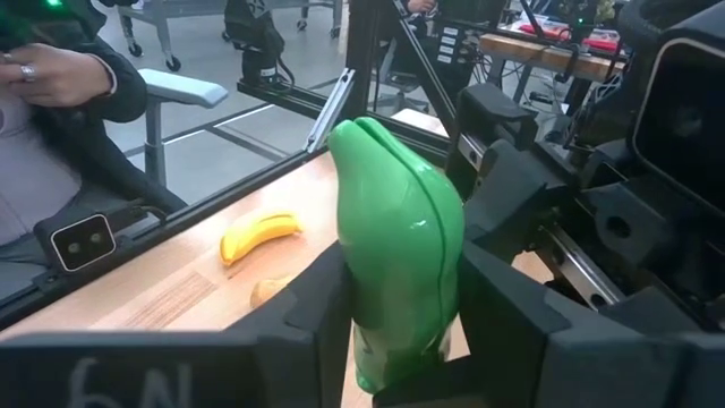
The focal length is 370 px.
| lens-to-surface at 453,207 distance | 3.4 inches |
| the surface at 178,255 z-depth | 14.8 inches |
| the surface at 238,127 depth value | 103.1 inches |
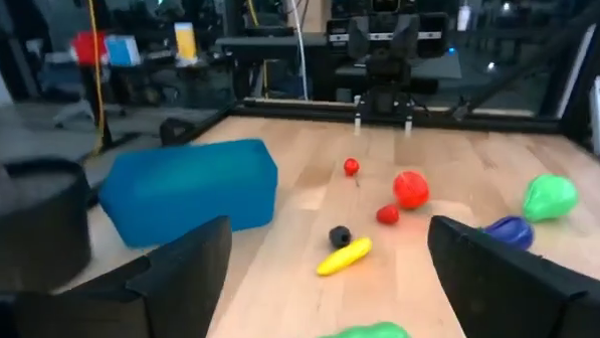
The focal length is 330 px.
| lens-to-surface at 88,68 distance | 97.9 inches |
| the surface at 67,63 z-depth | 90.2 inches |
| the surface at 319,255 depth value | 13.1 inches |
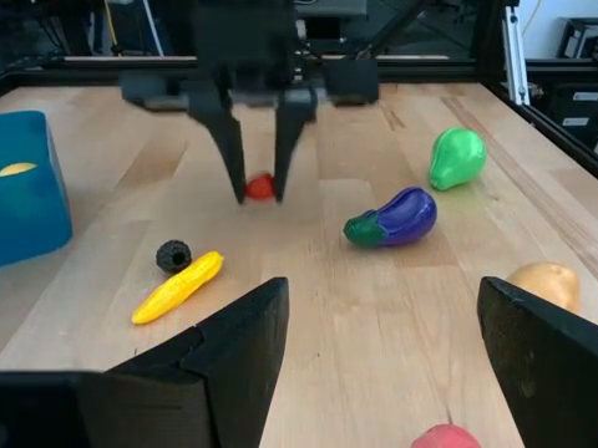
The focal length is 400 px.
| lens-to-surface at 133,35 distance | 89.3 inches |
| the surface at 562,321 z-depth | 2.9 inches |
| the surface at 247,188 depth value | 12.5 inches |
